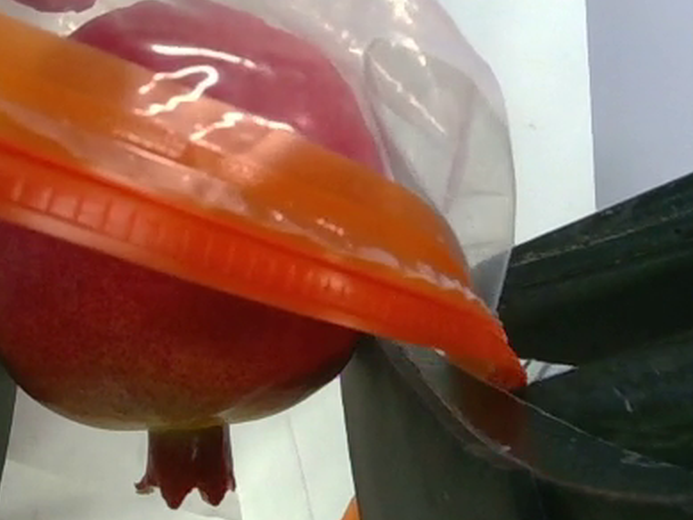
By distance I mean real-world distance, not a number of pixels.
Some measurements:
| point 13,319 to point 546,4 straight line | 42.5 cm |
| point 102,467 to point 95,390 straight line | 9.2 cm |
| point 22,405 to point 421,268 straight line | 11.1 cm |
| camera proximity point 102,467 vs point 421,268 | Point 421,268 |
